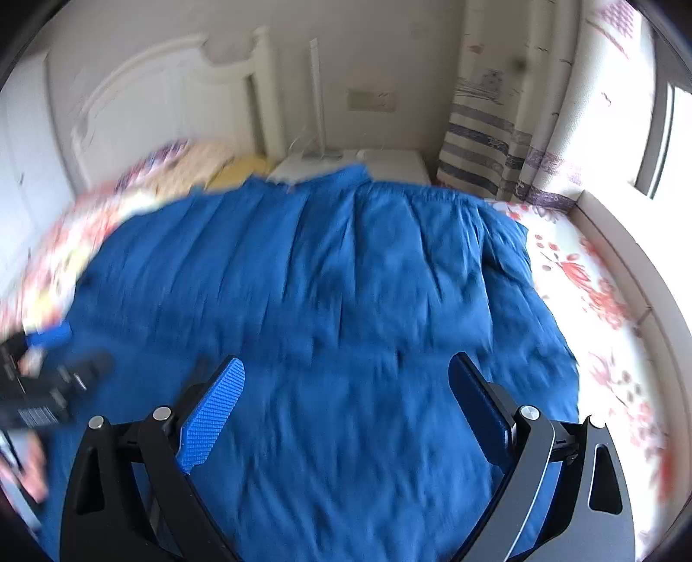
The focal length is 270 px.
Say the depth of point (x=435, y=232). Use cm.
I'd say 21.4 cm.
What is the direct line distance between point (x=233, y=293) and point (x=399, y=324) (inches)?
~5.0 in
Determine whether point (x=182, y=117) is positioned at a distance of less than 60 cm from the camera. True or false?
false
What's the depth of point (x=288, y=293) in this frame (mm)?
Its depth is about 193 mm.
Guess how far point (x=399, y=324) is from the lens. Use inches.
About 6.9 in.
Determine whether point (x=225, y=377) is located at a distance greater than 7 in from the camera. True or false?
false
